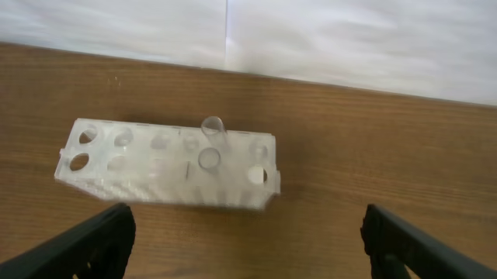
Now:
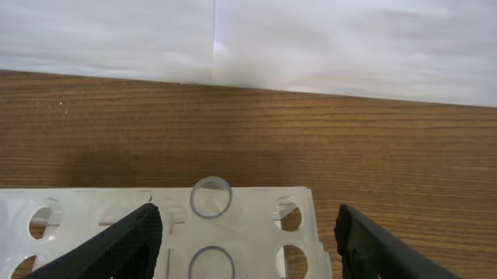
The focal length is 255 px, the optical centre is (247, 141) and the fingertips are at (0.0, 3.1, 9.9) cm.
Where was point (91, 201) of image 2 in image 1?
[146, 132]
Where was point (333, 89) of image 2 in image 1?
[318, 78]
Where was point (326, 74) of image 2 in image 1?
[311, 66]
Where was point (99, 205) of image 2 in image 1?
[150, 135]
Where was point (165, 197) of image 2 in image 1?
[188, 133]
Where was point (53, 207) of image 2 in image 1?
[127, 133]
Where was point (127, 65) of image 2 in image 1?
[163, 52]
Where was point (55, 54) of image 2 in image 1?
[113, 42]
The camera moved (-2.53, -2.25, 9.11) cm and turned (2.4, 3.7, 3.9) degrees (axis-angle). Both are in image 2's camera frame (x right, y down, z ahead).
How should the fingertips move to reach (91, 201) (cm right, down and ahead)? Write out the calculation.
Same point in image 1: (146, 132)
Lens distortion: small
With the camera's turn undone = (146, 132) rotated by (-2.4, -3.7, -3.9) degrees = (126, 150)
Disparity in y = 150 - 201 = -51 px
Pixels from centre = 150 - 141 = 9 px
Depth = (focal length · move down - pixels from centre · move ahead) / disparity = (255 · (-2.25) - 9 · 9.11) / (-51) = (-573.75 - 81.99) / (-51) = -655.74 / (-51) = 12.9 cm
Right of the camera = (x - centre x) · depth / focal length = (91 - 247) · 12.9 / 255 = -7.9 cm
Down from the camera = (y - centre y) · depth / focal length = (201 - 141) · 12.9 / 255 = 3.0 cm
From the fingertips = (right, down, depth) - fingertips = (-7.9, 3.0, 12.9) - (0.0, 3.1, 9.9) = (-7.9, -0.1, 3.0) cm
Is that point where the fingertips would close? no
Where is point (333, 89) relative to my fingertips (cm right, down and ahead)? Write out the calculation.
Same point in image 1: (318, 78)
Lens distortion: small
With the camera's turn undone = (318, 78) rotated by (-2.4, -3.7, -3.9) degrees = (296, 86)
Disparity in x = 296 - 333 = -37 px
Pixels from centre = 296 - 247 = 49 px
Depth = (focal length · move right - pixels from centre · move ahead) / disparity = (255 · (-2.53) - 49 · 9.11) / (-37) = (-645.15 - 446.39) / (-37) = -1091.54 / (-37) = 29.5 cm
Right of the camera = (x - centre x) · depth / focal length = (333 - 247) · 29.5 / 255 = 9.9 cm
Down from the camera = (y - centre y) · depth / focal length = (89 - 141) · 29.5 / 255 = -6.0 cm
From the fingertips = (right, down, depth) - fingertips = (9.9, -6.0, 29.5) - (0.0, 3.1, 9.9) = (9.9, -9.1, 19.6) cm
Is that point where the fingertips would close? no
